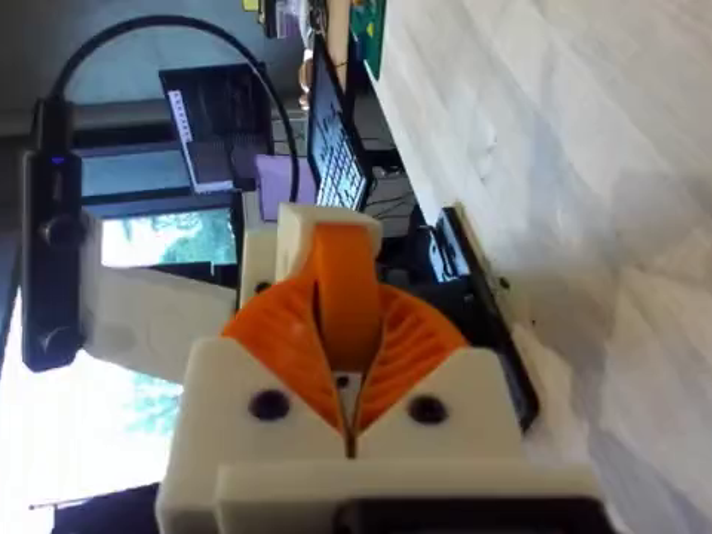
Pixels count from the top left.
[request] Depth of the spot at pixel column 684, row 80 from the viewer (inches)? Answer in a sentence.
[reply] The range from the camera to the spot at pixel column 684, row 80 is 8.8 in.
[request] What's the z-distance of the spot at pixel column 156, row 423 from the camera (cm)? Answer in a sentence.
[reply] In camera coordinates, the spot at pixel column 156, row 423 has a depth of 230.1 cm.
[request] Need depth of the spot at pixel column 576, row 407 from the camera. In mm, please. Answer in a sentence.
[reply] The spot at pixel column 576, row 407 is at a depth of 335 mm.
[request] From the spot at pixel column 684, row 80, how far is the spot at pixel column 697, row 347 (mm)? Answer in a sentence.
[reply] From the spot at pixel column 684, row 80 to the spot at pixel column 697, row 347 it is 112 mm.
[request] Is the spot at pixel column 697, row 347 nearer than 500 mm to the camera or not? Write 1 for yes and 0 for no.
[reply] 1
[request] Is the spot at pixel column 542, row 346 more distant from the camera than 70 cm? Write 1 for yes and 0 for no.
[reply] 0
